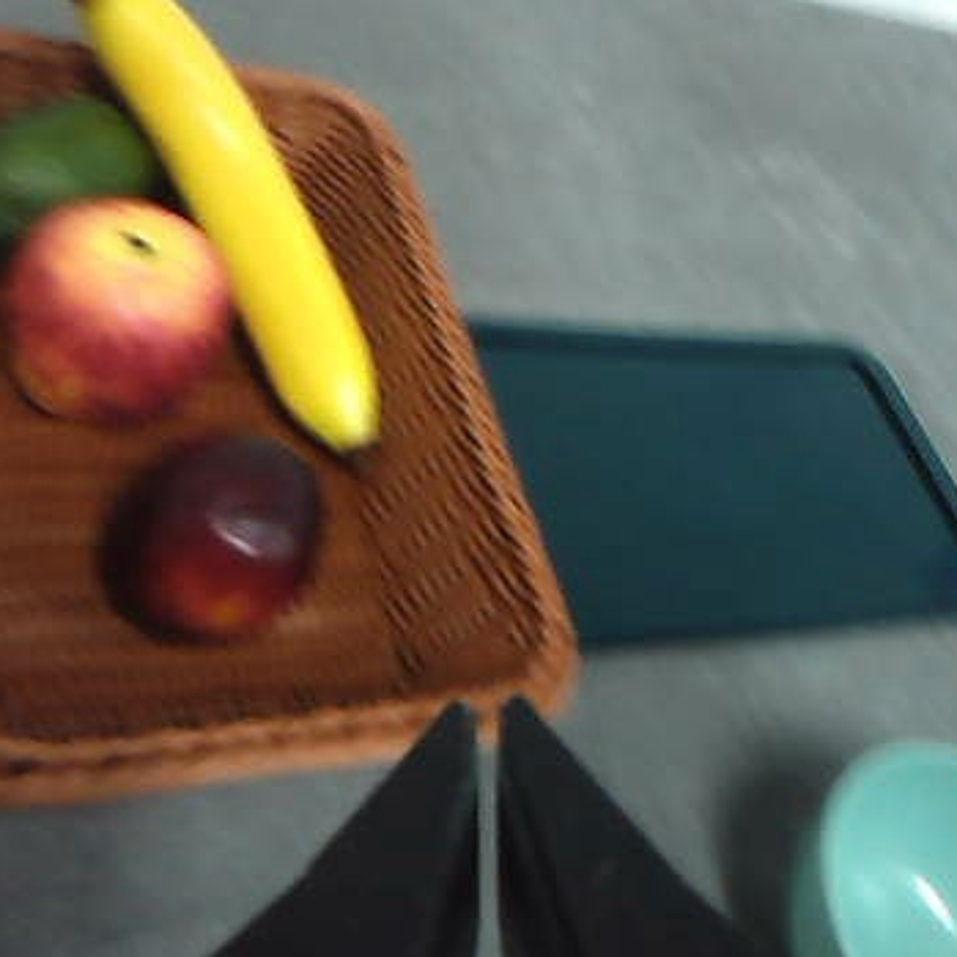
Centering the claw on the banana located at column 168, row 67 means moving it 4.4in to the left and 1.6in up.
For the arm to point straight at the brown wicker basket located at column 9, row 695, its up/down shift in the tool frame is 4.8in down.
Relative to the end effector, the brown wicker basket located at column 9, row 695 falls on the left.
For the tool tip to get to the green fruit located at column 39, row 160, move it 6.0in to the left, 0.5in up and 12.5in forward.
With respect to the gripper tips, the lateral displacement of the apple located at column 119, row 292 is 4.5in to the left.
